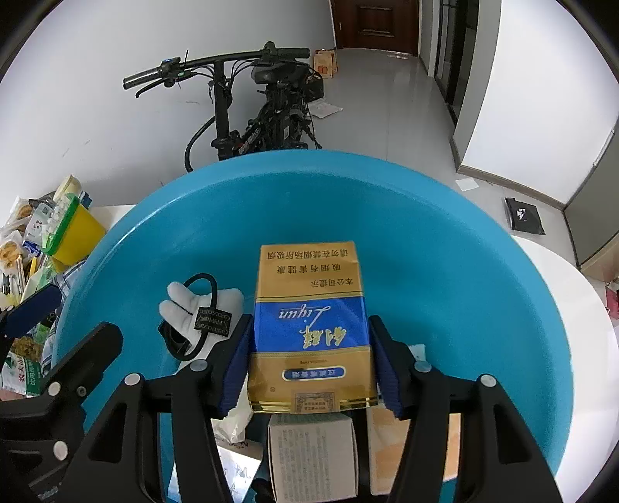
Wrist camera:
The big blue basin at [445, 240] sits 11.4 centimetres from the camera.
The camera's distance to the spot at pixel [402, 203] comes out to 12.1 centimetres.
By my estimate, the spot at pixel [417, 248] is 13.0 centimetres from the camera.
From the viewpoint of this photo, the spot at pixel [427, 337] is 14.4 centimetres away.
